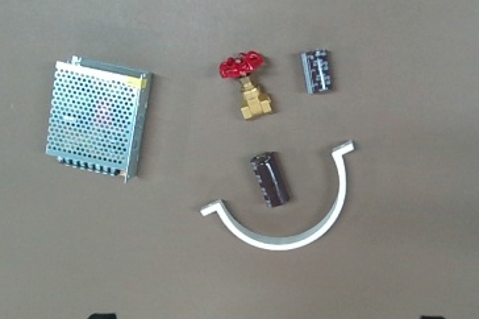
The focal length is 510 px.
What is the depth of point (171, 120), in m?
0.620
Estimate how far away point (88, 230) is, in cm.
64.8
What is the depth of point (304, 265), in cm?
64.8
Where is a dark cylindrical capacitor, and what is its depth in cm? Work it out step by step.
Position in the image: (265, 164)
Edges: (262, 153), (279, 204)
Span in pixels = √((279 - 262)² + (204 - 153)²) = 54 px
Real span ≈ 6.5 cm
Depth = focal length × real span / span in pixels = 510 × 6.5 / 54 = 61.4 cm
